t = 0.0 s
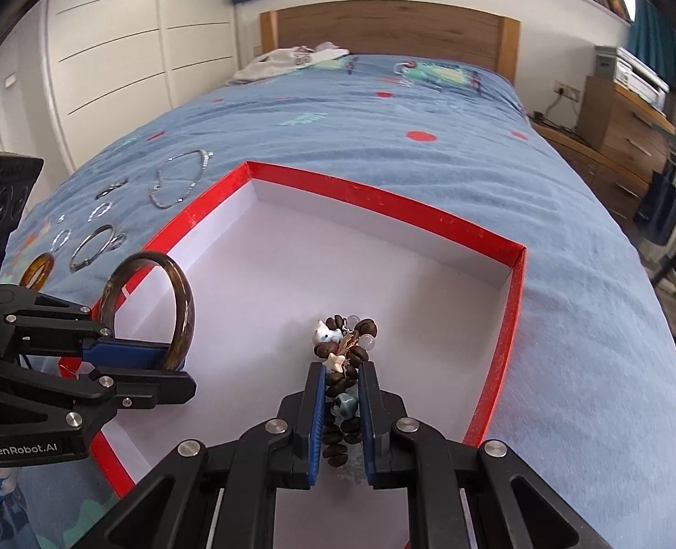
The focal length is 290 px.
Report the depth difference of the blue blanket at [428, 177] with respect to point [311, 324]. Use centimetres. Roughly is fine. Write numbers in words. eleven centimetres
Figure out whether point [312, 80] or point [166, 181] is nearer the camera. point [166, 181]
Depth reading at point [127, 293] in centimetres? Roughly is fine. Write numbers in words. fourteen centimetres
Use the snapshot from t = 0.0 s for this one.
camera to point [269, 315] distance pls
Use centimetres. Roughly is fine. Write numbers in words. fifteen centimetres
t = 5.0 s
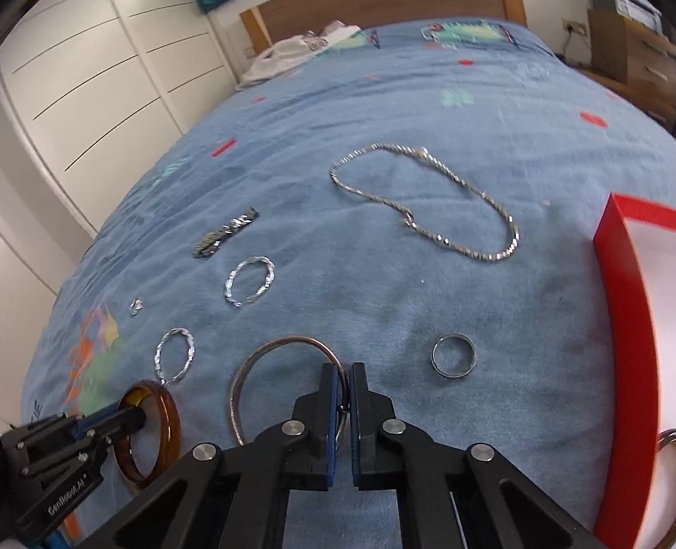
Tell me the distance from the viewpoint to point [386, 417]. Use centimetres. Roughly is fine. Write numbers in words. eight centimetres
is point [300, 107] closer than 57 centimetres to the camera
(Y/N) Y
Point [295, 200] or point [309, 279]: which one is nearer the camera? point [309, 279]
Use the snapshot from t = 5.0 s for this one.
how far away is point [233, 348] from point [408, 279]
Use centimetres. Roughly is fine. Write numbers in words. eleven centimetres
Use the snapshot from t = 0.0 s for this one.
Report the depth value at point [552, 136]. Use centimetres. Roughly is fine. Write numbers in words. ninety-six centimetres
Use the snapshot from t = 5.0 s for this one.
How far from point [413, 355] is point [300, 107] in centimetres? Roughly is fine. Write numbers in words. forty-six centimetres
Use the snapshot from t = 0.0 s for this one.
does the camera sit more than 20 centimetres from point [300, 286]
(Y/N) N
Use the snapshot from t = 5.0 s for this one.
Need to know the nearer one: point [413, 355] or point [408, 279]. point [413, 355]
